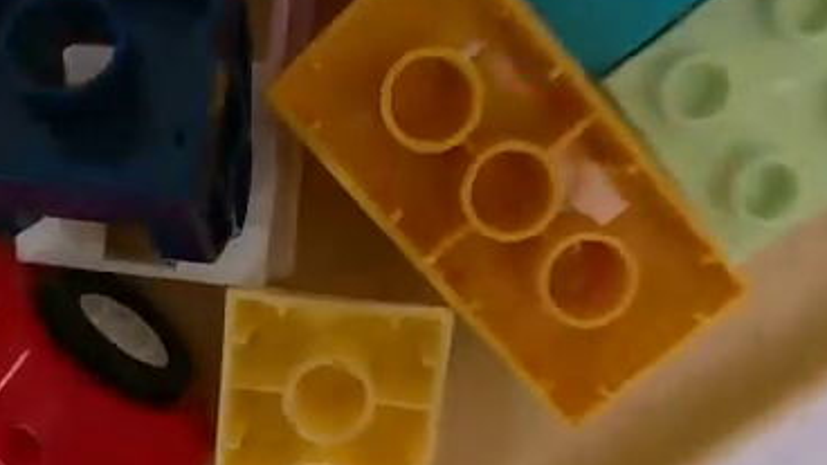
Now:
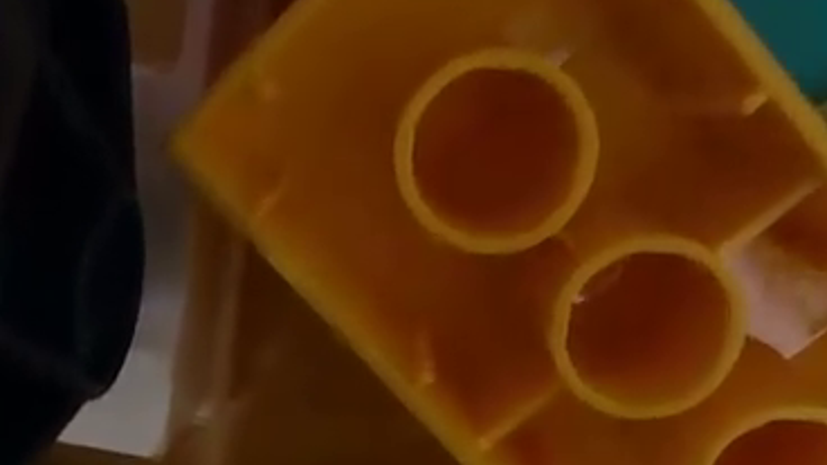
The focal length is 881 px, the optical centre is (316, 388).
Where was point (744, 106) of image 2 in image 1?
[554, 75]
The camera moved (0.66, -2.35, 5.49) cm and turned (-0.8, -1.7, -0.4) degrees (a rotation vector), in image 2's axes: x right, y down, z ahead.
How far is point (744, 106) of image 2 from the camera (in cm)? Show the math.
Same point in image 1: (554, 75)
Lens distortion: small
Without the rotation = (554, 75) rotated by (0.8, 1.7, 0.4) degrees = (586, 60)
Disparity in x = 586 - 744 = -158 px
Pixels from centre = 586 - 316 = 270 px
Depth = (focal length * move right - pixels from centre * move ahead) / disparity = (881 * 0.66 - 270 * 5.49) / (-158) = (581.46 - 1482.3) / (-158) = -900.84 / (-158) = 5.7 cm
